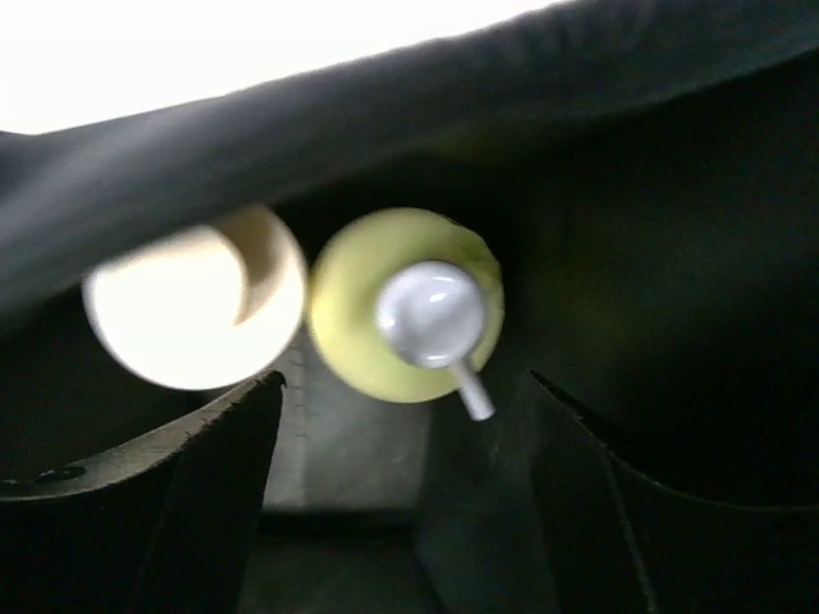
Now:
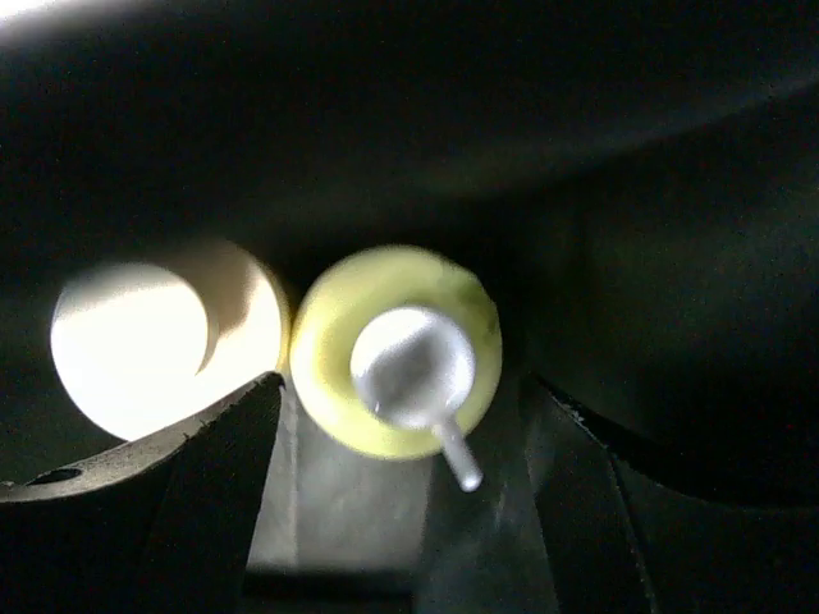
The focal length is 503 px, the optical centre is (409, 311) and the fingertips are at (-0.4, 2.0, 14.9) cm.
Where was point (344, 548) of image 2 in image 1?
[349, 489]
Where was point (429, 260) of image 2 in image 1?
[440, 220]
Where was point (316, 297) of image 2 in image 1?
[337, 253]
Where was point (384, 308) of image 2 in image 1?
[404, 263]
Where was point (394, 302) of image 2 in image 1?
[413, 257]
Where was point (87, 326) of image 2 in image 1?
[129, 282]
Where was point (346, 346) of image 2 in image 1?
[367, 297]
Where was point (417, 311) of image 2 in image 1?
[439, 264]
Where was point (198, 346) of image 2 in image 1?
[232, 300]
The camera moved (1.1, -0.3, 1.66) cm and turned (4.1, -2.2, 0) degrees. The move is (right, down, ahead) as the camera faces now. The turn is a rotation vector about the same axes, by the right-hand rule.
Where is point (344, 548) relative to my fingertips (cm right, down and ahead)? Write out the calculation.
Same point in image 1: (349, 489)
Lens distortion: small
Corrected for the turn = (349, 489) rotated by (-4.1, 2.2, 0) degrees = (367, 530)
Disparity in x = 367 - 344 = 23 px
Pixels from centre = 367 - 409 = -42 px
Depth = (focal length * move right - pixels from centre * move ahead) / disparity = (503 * 1.1 - (-42) * 1.66) / 23 = (553.3 - (-69.72)) / 23 = 623.02 / 23 = 27.1 cm
Right of the camera = (x - centre x) * depth / focal length = (344 - 409) * 27.1 / 503 = -3.5 cm
Down from the camera = (y - centre y) * depth / focal length = (548 - 311) * 27.1 / 503 = 12.8 cm
From the fingertips = (right, down, depth) - fingertips = (-3.5, 12.8, 27.1) - (-0.4, 2.0, 14.9) = (-3.1, 10.8, 12.2) cm
Between the fingers? no
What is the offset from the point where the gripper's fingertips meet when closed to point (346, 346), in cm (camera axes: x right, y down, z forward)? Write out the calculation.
Same point in image 1: (367, 297)
Lens distortion: small
Corrected for the turn = (367, 297) rotated by (-4.1, 2.2, 0) degrees = (386, 333)
Disparity in x = 386 - 346 = 40 px
Pixels from centre = 386 - 409 = -23 px
Depth = (focal length * move right - pixels from centre * move ahead) / disparity = (503 * 1.1 - (-23) * 1.66) / 40 = (553.3 - (-38.18)) / 40 = 591.48 / 40 = 14.8 cm
Right of the camera = (x - centre x) * depth / focal length = (346 - 409) * 14.8 / 503 = -1.9 cm
Down from the camera = (y - centre y) * depth / focal length = (346 - 311) * 14.8 / 503 = 1.0 cm
From the fingertips = (right, down, depth) - fingertips = (-1.9, 1.0, 14.8) - (-0.4, 2.0, 14.9) = (-1.5, -1.0, -0.1) cm
Between the fingers? maybe
